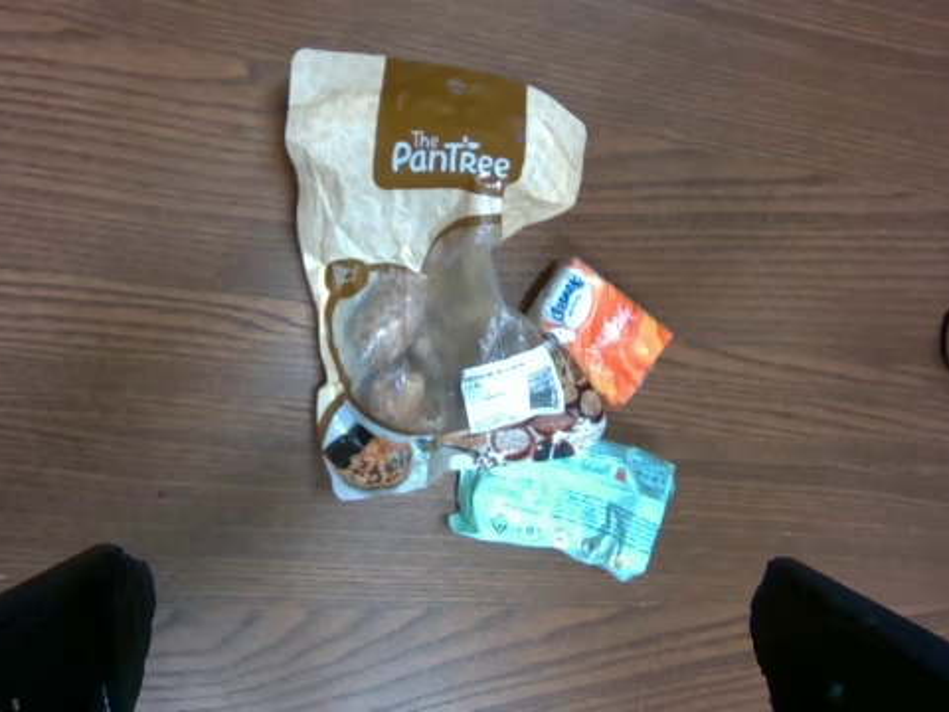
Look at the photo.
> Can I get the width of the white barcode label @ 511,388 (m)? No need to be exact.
roughly 0.03 m
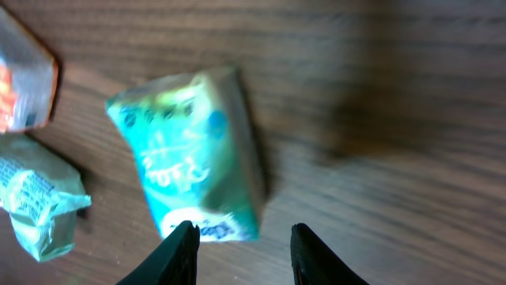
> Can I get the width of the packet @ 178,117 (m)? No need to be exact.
roughly 0.05 m
